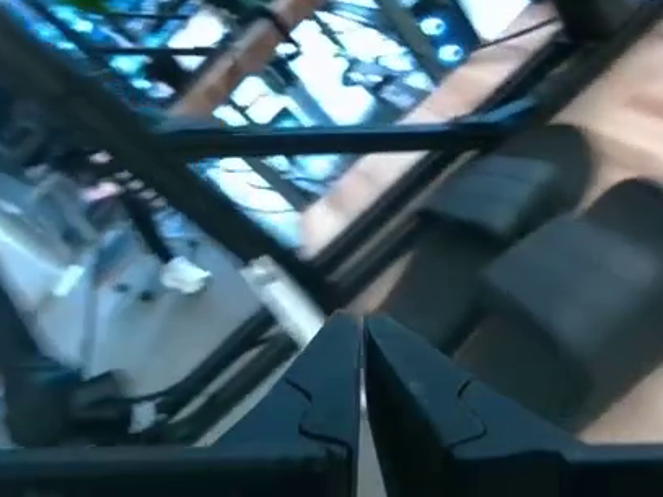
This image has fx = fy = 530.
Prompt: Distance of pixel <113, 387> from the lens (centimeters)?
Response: around 51.2 centimeters

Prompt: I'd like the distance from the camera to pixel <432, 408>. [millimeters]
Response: around 66 millimeters

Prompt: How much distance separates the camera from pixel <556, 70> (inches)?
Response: around 19.3 inches

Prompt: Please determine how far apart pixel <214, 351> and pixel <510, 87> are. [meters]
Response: around 0.411 meters

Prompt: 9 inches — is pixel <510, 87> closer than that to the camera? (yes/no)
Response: no

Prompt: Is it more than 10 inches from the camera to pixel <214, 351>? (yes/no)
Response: yes

